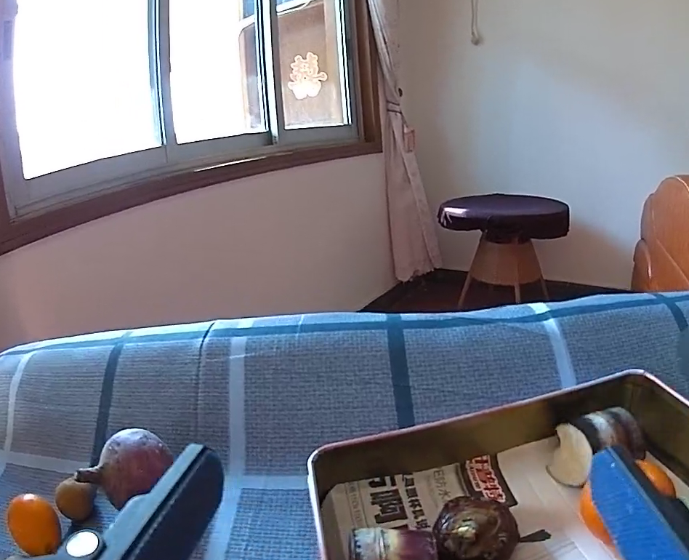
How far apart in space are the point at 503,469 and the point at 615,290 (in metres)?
2.342

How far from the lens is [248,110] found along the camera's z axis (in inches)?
64.28

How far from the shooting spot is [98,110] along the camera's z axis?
111.4 cm

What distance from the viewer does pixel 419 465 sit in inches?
8.40

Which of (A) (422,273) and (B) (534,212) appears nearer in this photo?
(B) (534,212)

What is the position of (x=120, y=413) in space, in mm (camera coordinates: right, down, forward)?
(-159, 87, 272)

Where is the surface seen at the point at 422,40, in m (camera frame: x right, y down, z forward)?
(0.396, -1.368, 2.235)

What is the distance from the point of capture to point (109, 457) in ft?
0.675

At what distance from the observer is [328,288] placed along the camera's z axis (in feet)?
6.514

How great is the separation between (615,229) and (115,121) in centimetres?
228.6

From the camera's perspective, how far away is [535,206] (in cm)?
183.2

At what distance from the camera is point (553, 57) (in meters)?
1.913

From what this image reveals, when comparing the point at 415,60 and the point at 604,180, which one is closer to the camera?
the point at 604,180

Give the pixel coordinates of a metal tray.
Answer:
(321,483)

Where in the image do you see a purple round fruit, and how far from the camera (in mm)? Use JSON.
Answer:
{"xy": [134, 465], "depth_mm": 204}

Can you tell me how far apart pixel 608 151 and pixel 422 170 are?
1.046 meters

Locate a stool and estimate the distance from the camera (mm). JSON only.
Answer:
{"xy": [505, 225], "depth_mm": 1743}

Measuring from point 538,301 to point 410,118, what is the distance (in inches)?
49.13

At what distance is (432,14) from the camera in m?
2.157

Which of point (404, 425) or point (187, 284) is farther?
point (187, 284)
